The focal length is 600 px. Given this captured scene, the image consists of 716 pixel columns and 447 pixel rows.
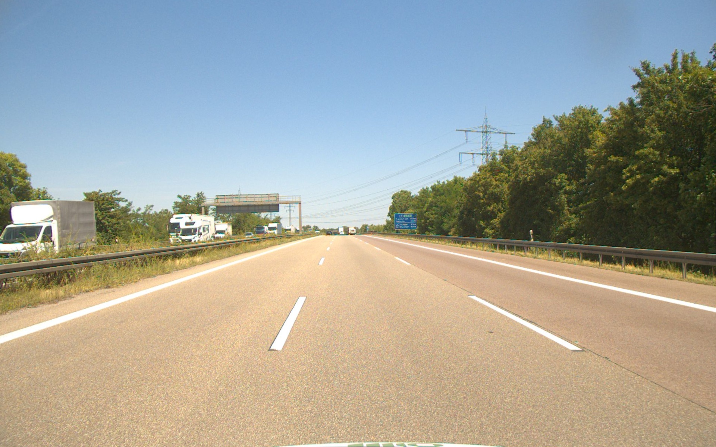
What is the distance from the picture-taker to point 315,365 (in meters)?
6.68

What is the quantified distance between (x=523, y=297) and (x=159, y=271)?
13384 millimetres

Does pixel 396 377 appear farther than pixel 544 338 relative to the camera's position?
No

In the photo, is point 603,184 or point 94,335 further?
point 603,184

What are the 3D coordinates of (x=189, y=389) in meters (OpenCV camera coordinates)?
(-1.67, 1.56, 5.79)

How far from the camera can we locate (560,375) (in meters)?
6.20

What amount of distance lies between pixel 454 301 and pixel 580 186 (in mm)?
28720

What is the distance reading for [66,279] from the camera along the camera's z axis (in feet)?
52.6

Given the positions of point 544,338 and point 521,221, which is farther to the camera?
point 521,221

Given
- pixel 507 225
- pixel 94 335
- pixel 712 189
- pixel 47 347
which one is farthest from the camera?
pixel 507 225

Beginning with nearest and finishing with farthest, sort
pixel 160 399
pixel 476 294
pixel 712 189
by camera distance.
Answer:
pixel 160 399
pixel 476 294
pixel 712 189

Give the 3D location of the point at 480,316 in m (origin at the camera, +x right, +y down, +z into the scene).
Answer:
(1.99, 1.58, 10.30)

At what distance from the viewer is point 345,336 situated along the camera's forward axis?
8.48 metres

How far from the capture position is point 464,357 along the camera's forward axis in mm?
7141

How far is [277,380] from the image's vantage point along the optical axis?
6.07 metres

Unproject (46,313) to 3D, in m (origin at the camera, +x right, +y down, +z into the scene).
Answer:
(-5.79, 1.64, 10.98)

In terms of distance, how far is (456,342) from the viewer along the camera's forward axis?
7995mm

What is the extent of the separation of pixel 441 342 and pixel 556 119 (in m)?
38.9

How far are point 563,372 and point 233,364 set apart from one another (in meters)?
3.61

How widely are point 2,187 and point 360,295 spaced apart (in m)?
54.1

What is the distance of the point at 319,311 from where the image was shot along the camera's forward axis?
11.0 m

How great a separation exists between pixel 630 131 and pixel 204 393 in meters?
26.8

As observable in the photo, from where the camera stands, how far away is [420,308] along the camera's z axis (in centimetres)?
1140
